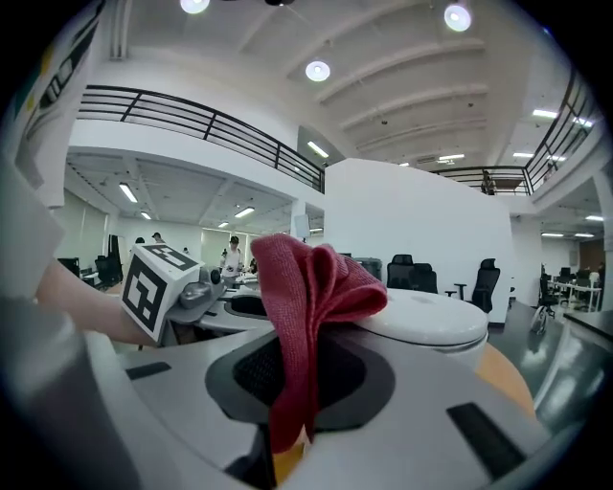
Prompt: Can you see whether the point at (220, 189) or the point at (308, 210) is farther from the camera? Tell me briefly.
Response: The point at (308, 210), by depth.

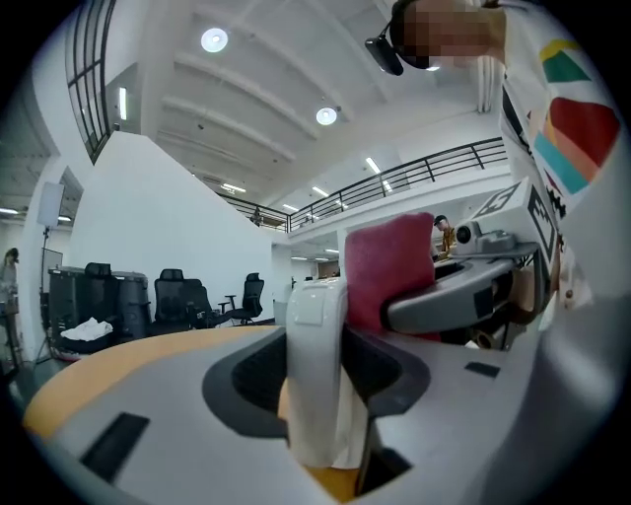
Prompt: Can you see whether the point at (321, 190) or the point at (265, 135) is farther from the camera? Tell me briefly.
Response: The point at (321, 190), by depth.

